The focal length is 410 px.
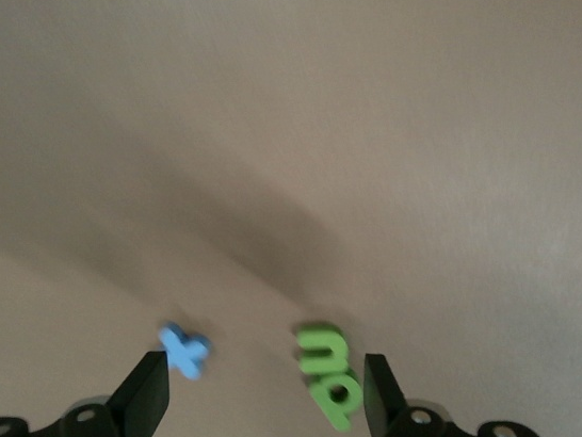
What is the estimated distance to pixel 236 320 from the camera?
211 millimetres

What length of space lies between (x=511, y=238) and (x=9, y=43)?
0.244 m

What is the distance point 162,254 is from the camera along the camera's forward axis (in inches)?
8.03

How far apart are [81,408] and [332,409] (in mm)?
136

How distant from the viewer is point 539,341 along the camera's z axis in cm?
20.6

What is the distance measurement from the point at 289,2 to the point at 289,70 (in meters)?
0.027

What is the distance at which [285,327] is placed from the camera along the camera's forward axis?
0.691 feet

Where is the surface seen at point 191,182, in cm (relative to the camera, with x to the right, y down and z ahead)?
(-4.7, -1.7, 19.5)

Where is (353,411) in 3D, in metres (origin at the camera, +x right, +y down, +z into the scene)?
(0.034, 0.105, 0.221)

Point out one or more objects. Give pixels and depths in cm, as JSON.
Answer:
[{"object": "green letter", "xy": [321, 365], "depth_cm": 20.7}]

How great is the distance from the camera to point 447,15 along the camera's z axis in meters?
0.171

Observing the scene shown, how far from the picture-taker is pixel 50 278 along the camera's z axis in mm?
210

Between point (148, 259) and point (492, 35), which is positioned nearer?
point (492, 35)

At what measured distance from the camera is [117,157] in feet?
0.634

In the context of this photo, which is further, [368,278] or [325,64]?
[368,278]

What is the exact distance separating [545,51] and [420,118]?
5.7cm

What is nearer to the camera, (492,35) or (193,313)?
(492,35)

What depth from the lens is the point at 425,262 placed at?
0.652 feet
